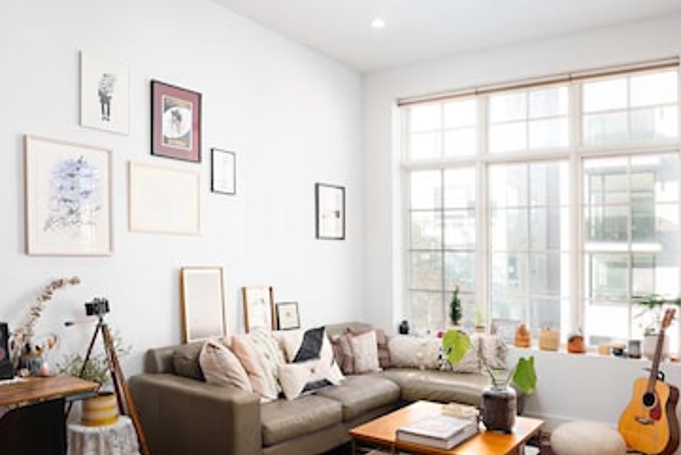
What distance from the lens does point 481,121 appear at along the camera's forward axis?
497 cm

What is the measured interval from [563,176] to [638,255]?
2.80 ft

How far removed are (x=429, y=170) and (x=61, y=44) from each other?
10.1 ft

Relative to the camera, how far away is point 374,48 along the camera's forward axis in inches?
194

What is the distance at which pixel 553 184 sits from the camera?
15.0ft

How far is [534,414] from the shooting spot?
4297 millimetres

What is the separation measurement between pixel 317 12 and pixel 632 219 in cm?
280

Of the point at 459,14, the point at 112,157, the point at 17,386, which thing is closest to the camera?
the point at 17,386

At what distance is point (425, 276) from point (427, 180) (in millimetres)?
899

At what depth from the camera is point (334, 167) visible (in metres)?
5.21

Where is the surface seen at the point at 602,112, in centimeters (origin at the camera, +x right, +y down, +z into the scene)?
(204, -89, 434)

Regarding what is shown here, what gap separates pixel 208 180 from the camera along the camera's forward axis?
4.09 meters

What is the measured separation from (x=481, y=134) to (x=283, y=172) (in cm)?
175

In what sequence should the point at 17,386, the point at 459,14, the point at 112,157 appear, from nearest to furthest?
the point at 17,386 < the point at 112,157 < the point at 459,14

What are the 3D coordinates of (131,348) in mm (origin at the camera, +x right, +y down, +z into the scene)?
(-1274, 750, 3571)

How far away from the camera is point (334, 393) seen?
382 cm

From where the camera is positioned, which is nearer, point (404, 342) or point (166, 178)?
point (166, 178)

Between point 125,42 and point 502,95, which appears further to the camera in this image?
point 502,95

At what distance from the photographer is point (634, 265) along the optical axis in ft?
13.6

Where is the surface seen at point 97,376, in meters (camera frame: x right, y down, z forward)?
(-1.35, 0.84, 3.26)

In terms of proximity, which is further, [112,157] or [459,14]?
[459,14]

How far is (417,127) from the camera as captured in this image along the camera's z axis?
540 centimetres

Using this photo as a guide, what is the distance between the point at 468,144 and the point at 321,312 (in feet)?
6.48
